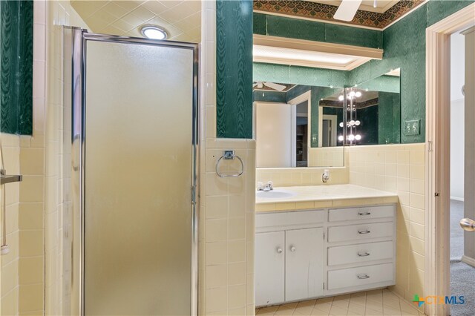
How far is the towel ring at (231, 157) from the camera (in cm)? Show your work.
Edge pixels: (215, 164), (244, 165)
True size ≈ 16.5 cm
Size in pixels = √((244 − 215)² + (165 − 164)²) = 29 px
Focal length ≈ 240 px
Distance from the camera = focal length × true size ÷ size in pixels = 240 × 16.5 ÷ 29 = 136.6 cm
